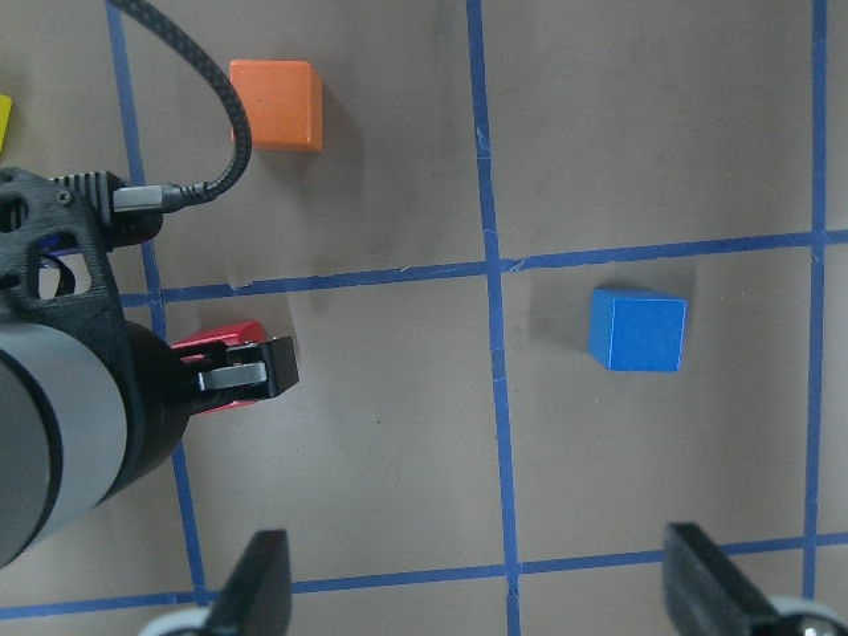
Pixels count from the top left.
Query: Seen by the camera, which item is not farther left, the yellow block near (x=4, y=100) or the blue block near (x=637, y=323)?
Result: the blue block
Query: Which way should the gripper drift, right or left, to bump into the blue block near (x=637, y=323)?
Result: right
